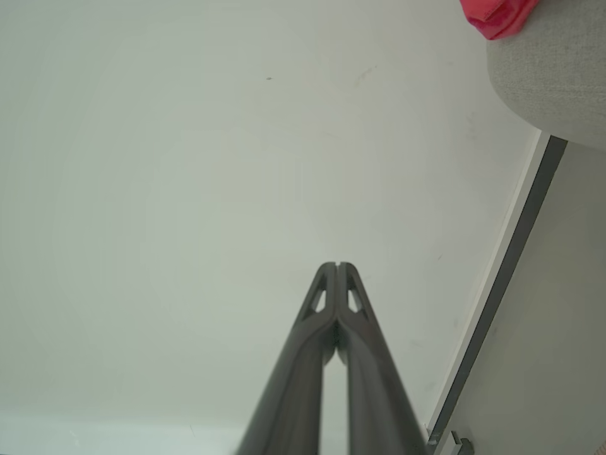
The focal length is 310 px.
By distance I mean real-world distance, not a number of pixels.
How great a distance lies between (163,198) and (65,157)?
19.0cm

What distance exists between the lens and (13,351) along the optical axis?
33.93 inches

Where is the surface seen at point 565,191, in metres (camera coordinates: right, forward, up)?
(0.530, 0.565, 0.076)

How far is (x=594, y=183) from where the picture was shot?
49.9 cm

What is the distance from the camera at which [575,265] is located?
52.1 centimetres

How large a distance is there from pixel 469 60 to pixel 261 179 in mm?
440

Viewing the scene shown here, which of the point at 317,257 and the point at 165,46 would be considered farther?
the point at 317,257

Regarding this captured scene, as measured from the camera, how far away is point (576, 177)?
1.777ft

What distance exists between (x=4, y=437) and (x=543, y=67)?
1651mm

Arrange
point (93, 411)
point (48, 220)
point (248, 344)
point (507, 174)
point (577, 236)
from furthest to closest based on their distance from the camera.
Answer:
point (93, 411) > point (248, 344) > point (48, 220) > point (507, 174) > point (577, 236)

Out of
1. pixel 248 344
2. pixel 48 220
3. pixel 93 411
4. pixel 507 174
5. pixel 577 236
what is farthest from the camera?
pixel 93 411

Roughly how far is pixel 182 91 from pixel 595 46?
584 mm

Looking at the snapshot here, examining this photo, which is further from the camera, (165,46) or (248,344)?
(248,344)

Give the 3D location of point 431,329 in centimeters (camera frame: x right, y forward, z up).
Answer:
(34.5, 78.4, -27.6)

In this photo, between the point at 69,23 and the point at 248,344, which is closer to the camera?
the point at 69,23

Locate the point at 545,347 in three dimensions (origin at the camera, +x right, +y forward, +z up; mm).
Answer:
(510, 569, -251)

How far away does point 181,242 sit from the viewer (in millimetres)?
714

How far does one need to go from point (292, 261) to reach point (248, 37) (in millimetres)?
434

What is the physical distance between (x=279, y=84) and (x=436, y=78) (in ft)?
0.918

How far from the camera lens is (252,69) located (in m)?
0.564

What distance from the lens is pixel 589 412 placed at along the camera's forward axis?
446 millimetres

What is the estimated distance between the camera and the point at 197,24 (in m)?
0.544

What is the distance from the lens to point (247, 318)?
79.4 centimetres
